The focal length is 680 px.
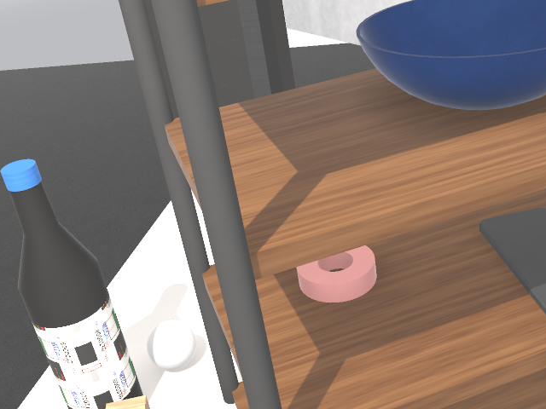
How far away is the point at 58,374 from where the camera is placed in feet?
2.238

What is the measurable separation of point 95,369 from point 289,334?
0.765ft

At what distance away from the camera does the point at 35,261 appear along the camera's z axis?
0.627 metres

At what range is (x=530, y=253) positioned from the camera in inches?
22.75

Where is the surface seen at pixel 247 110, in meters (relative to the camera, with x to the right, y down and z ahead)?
(-0.021, -0.080, 0.578)

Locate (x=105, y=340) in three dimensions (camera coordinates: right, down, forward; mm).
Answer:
(-164, 134, 674)

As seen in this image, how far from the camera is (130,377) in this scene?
2.342 ft

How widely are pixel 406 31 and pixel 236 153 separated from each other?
0.659 ft

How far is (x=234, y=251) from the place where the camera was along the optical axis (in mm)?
360

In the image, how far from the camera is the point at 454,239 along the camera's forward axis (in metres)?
0.630

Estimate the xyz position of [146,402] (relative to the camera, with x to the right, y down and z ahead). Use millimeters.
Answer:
(-124, 195, 672)

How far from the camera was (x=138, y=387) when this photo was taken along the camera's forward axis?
0.735 meters

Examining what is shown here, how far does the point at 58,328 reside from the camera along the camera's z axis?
64.6 centimetres

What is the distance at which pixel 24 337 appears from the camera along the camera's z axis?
7.893ft

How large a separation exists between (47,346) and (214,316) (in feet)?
0.532

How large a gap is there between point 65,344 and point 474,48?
0.468 m
